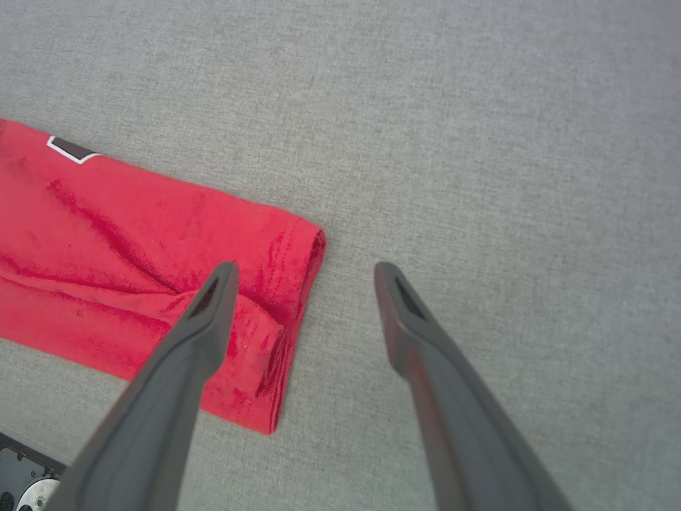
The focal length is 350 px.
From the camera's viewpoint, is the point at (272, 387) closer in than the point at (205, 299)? No
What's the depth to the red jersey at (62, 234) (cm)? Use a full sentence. The distance between the lens and the red jersey at (62, 234) is 17.8 centimeters.
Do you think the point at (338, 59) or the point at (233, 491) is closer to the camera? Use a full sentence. Of the point at (338, 59) and the point at (233, 491), nearest the camera position is the point at (233, 491).
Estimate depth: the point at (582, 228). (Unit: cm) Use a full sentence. The point at (582, 228) sits 18.2 centimeters from the camera.
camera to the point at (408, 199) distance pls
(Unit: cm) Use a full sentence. The point at (408, 199) has a depth from the camera of 18.7 centimeters.
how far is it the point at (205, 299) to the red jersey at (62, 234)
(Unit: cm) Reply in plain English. Straight-line distance, the point at (205, 299) to the red jersey at (62, 234): 15.4 centimeters.
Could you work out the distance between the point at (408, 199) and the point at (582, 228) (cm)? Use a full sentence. The point at (408, 199) and the point at (582, 228) sit about 8.5 centimeters from each other.
